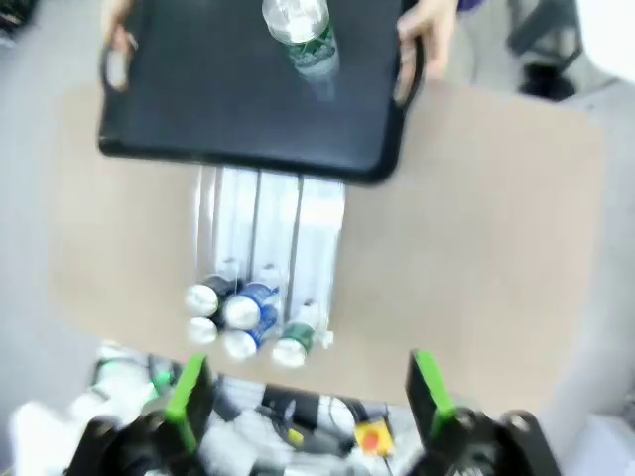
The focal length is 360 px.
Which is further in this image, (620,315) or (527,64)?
(620,315)

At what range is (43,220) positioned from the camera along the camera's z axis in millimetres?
1758

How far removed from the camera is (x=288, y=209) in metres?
0.612

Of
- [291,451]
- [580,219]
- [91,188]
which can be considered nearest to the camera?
[580,219]

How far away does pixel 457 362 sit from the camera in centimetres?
60.8

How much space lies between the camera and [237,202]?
2.046 feet

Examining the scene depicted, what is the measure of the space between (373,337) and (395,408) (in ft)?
0.964

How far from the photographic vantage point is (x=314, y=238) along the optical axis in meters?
0.612

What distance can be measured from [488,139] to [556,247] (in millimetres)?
229

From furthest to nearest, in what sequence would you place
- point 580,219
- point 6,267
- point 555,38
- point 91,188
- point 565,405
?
1. point 6,267
2. point 565,405
3. point 555,38
4. point 91,188
5. point 580,219

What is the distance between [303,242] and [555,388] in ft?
1.935

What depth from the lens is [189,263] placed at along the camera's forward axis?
66.4 cm

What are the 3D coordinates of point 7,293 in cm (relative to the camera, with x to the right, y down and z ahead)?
(-226.6, 33.3, 191.6)

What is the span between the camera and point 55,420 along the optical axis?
22.19 inches

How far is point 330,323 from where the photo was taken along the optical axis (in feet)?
2.088

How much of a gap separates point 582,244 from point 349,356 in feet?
1.598

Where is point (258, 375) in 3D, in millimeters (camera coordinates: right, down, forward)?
(-117, 252, 676)

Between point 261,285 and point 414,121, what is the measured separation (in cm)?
36.9

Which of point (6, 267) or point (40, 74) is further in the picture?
point (6, 267)

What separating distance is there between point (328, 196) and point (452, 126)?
0.243 m

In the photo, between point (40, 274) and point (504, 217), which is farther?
point (40, 274)

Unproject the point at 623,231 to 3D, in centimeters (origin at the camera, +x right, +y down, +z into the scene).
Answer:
(147.0, -7.6, 128.5)

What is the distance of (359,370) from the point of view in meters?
0.641
